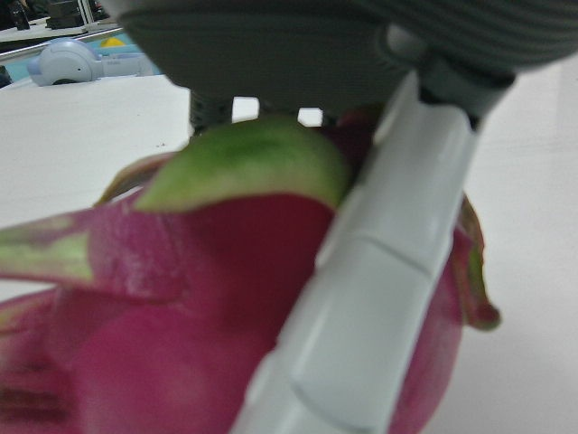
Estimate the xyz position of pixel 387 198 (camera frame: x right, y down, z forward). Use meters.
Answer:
(0.016, -0.003, 0.070)

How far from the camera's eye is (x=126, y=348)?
0.292ft

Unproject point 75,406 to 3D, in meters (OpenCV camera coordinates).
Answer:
(-0.048, 0.043, 0.094)

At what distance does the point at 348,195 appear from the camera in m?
0.08

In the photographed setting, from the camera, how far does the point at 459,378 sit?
0.16 m

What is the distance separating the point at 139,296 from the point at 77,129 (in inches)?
17.87

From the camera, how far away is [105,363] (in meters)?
0.09

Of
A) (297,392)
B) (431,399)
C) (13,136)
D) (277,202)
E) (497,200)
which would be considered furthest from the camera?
(13,136)

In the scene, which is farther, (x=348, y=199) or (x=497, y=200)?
(x=497, y=200)

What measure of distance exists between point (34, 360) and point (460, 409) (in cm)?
13.8

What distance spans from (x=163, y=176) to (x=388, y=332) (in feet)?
0.18

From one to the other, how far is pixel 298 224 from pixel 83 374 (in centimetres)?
5.8

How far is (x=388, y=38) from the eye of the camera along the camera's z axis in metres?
0.07

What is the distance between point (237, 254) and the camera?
0.283 feet

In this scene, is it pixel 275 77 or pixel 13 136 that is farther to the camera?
pixel 13 136

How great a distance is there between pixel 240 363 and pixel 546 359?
14.1 cm

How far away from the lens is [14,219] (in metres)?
0.31

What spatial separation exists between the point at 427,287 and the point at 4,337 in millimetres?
96

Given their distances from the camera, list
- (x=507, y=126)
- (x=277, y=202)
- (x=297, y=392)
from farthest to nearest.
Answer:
(x=507, y=126) > (x=277, y=202) > (x=297, y=392)

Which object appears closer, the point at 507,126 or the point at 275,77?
the point at 275,77

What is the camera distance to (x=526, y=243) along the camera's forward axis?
229mm

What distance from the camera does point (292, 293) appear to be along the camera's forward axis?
8.6cm

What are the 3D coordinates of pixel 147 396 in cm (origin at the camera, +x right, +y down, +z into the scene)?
(-3.0, 3.9, 8.9)
